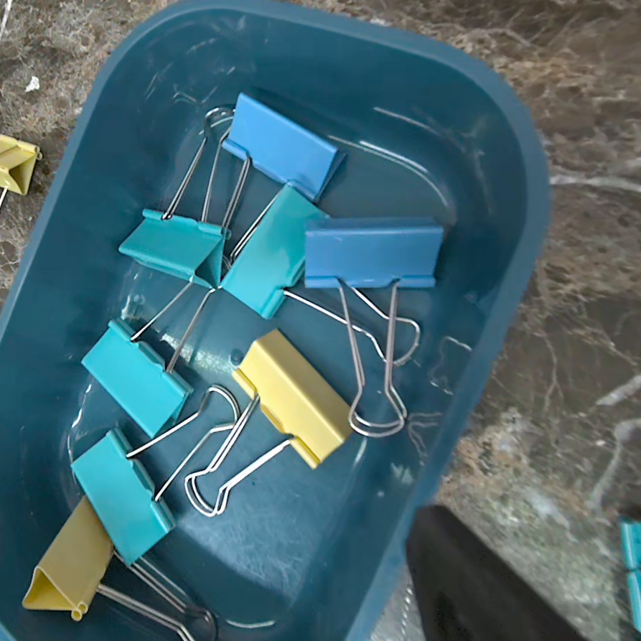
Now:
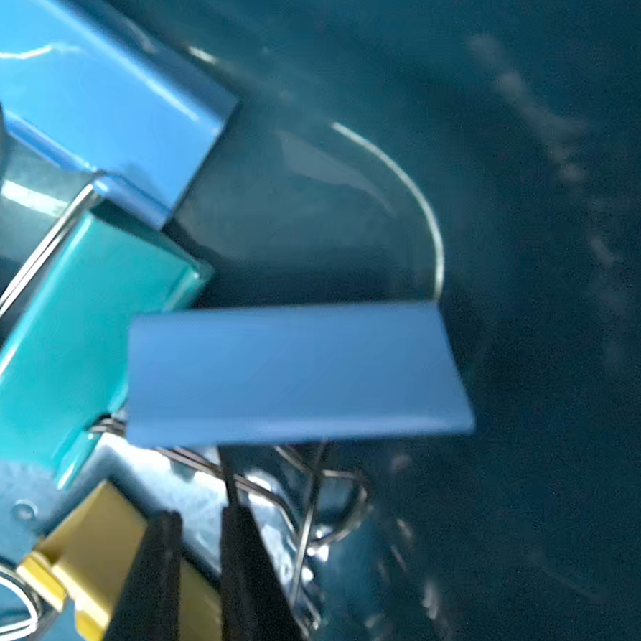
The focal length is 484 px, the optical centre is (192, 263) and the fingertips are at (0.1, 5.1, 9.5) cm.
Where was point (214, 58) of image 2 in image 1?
[337, 138]
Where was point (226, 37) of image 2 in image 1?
[341, 130]
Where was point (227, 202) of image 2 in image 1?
[351, 195]
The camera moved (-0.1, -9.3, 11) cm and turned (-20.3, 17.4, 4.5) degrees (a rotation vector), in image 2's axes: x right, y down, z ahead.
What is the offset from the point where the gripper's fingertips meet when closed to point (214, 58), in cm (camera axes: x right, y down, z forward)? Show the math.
Same point in image 1: (337, 138)
Lens distortion: small, but non-square pixels can throw off triangulation
Depth ~ 8.0 cm
Right of the camera ~ 0.4 cm
Down from the camera ~ -3.2 cm
Offset = (right, down, depth) - fingertips = (0.4, -3.2, 8.0) - (0.1, 5.1, 9.5) = (0.3, -8.3, -1.5) cm
If I closed now, would that point be between the fingertips? no
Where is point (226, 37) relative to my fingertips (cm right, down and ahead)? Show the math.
Same point in image 1: (341, 130)
Lens distortion: small, but non-square pixels can throw off triangulation
Depth ~ 7.9 cm
Right of the camera ~ 0.6 cm
Down from the camera ~ -3.4 cm
Offset = (right, down, depth) - fingertips = (0.6, -3.4, 7.9) - (0.1, 5.1, 9.5) = (0.5, -8.5, -1.6) cm
If I closed now, would that point be between the fingertips? no
